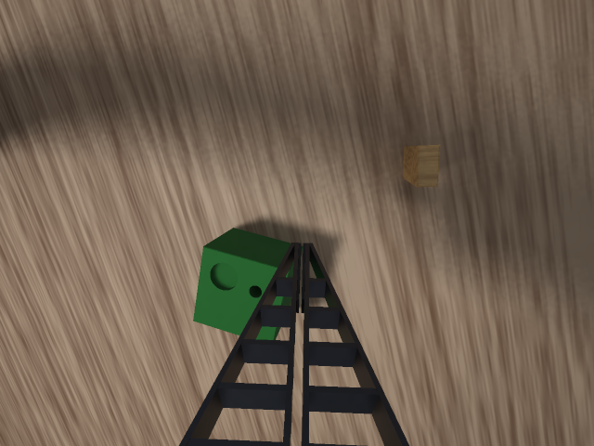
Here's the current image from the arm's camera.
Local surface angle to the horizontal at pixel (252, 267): 1°
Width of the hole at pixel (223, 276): 0.8 inches
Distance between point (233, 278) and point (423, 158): 5.6 inches
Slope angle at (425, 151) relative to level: 1°
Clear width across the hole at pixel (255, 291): 0.4 inches
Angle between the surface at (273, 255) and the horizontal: 90°
